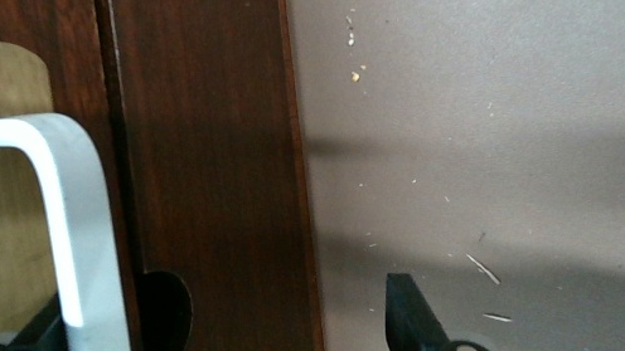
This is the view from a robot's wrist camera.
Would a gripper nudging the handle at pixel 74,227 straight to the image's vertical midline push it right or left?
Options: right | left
right

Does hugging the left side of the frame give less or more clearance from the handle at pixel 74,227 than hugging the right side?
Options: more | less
less

